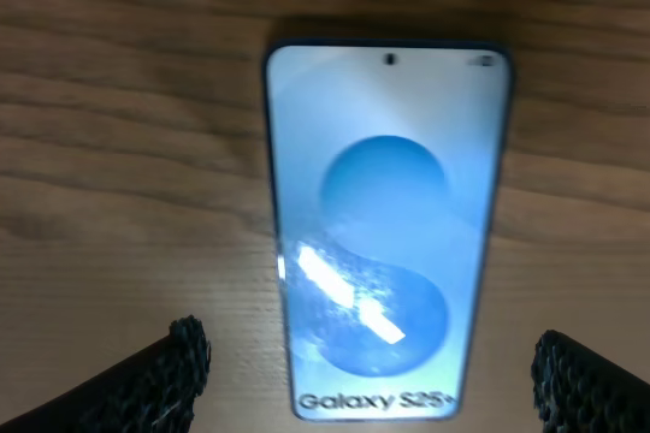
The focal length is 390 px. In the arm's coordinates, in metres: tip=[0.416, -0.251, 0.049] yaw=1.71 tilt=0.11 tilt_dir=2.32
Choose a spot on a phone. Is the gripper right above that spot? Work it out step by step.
Phone: at (385, 229)
Going straight down, the gripper lands at: (354, 258)
Error right in the picture ~ 0.011 m
Error up in the picture ~ 0.012 m
Picture right, in the arm's axes = (cos(yaw), sin(yaw)) = (cos(1.71), sin(1.71)) = (-0.139, 0.990)
Picture up, in the arm's axes = (-sin(yaw), cos(yaw)) = (-0.990, -0.139)
Move = error right * picture right + error up * picture up = 0.011 * (-0.139, 0.990) + 0.012 * (-0.990, -0.139) = (-0.013, 0.009) m
Goal = tip + move = (0.416, -0.251) + (-0.013, 0.009) = (0.403, -0.242) m
Length of the move = sqrt((-0.013)**2 + 0.009**2) = 0.016 m
Lined up (within 0.02 m)? 0.016 < 0.02, so yes
